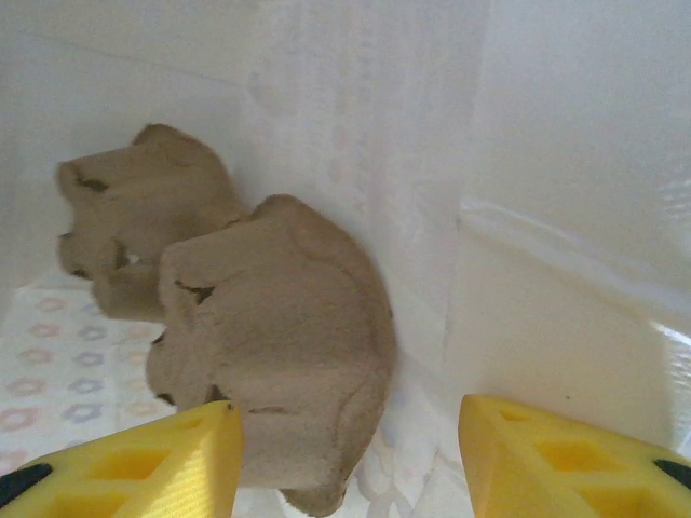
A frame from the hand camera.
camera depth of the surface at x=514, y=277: 0.083 m.
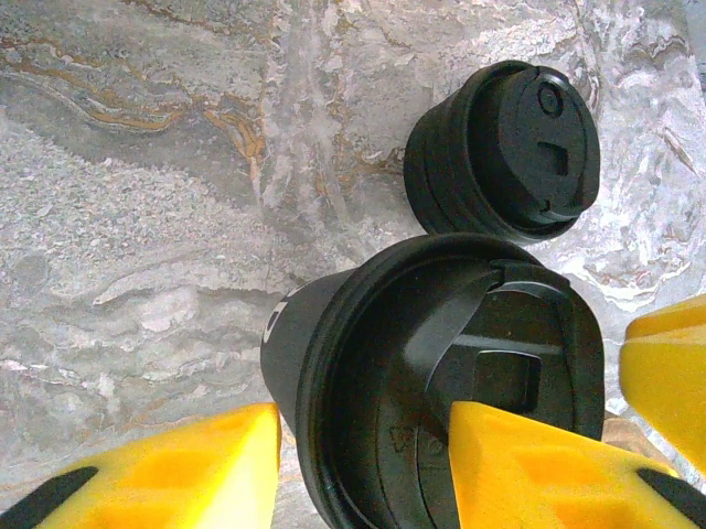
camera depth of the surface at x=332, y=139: 0.217 m.
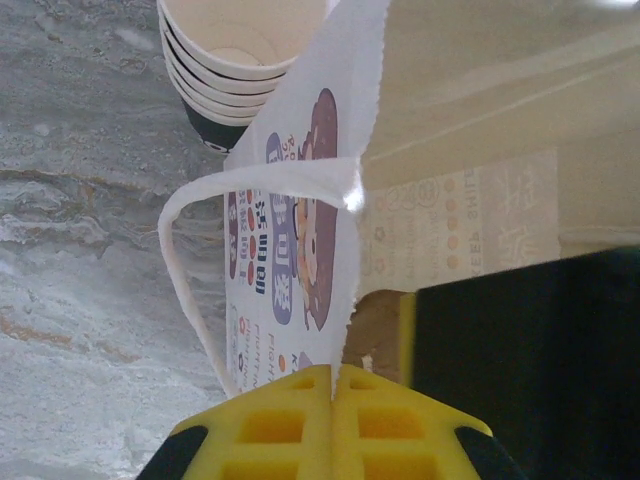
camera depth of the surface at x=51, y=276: 0.312 m.
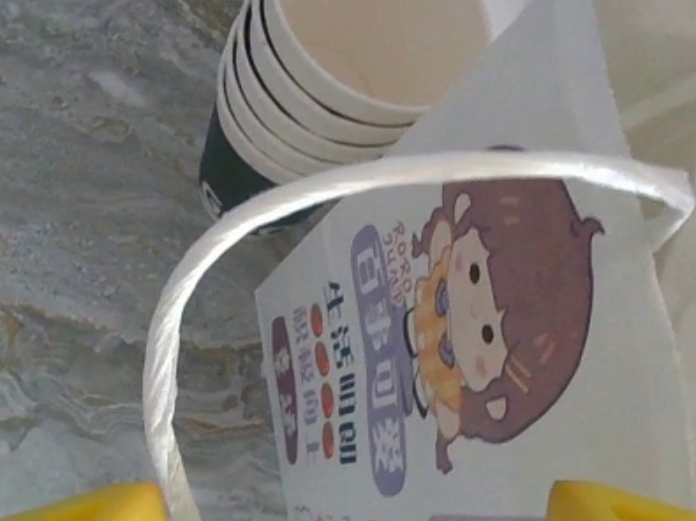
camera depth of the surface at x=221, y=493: 0.344 m.
